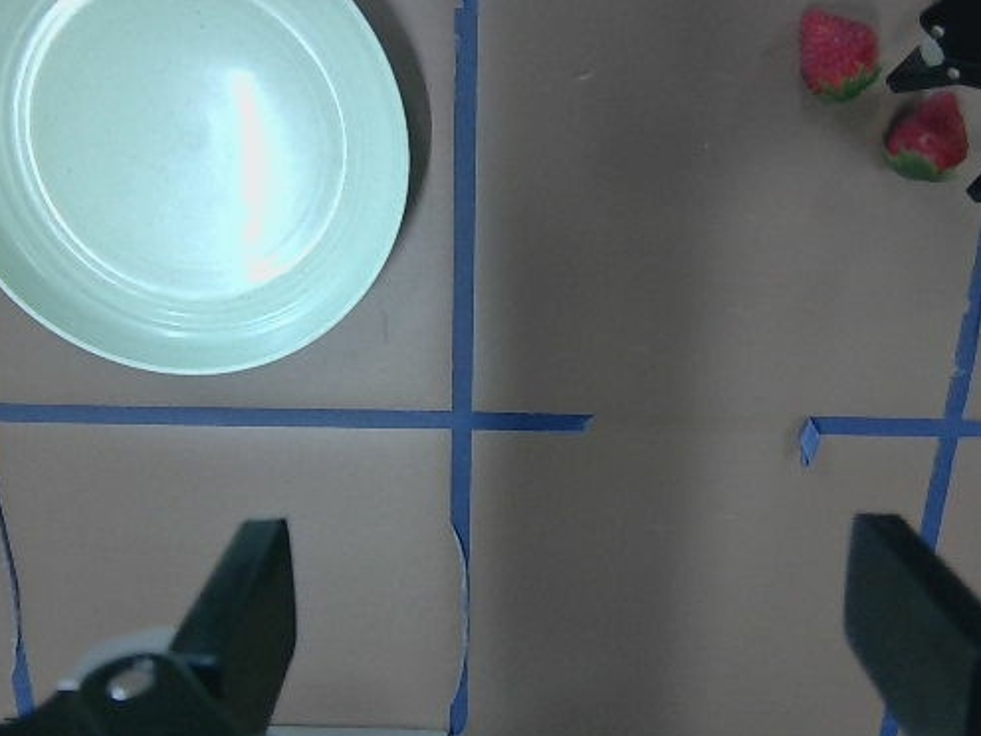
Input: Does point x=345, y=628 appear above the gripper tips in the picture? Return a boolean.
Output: false
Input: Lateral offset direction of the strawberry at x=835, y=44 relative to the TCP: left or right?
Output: right
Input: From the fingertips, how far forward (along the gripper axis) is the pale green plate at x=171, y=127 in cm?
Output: 25.7
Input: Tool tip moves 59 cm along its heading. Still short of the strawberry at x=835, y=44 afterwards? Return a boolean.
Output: false
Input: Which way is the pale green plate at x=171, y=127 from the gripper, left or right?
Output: left
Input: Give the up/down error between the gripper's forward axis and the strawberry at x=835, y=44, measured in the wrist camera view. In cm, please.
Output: up by 10.0
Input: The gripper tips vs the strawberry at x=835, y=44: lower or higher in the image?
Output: lower
